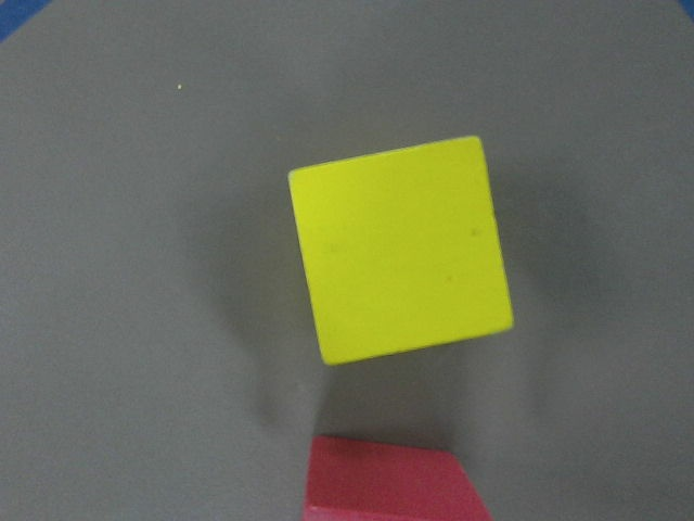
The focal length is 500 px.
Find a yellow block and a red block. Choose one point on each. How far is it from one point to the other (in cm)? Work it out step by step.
Yellow block: at (396, 225), depth ≈ 12.7 cm
Red block: at (360, 480), depth ≈ 14.5 cm
Difference in the image plane ≈ 7.3 cm
Depth difference = 14.5 - 12.7 = 1.8 cm
Straight-line distance = sqrt(difference in the image plane^2 + depth difference^2) = sqrt(7.3^2 + 1.8^2) = 7.5 cm
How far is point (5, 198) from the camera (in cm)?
17.4
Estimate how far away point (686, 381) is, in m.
0.18
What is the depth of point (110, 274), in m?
0.18
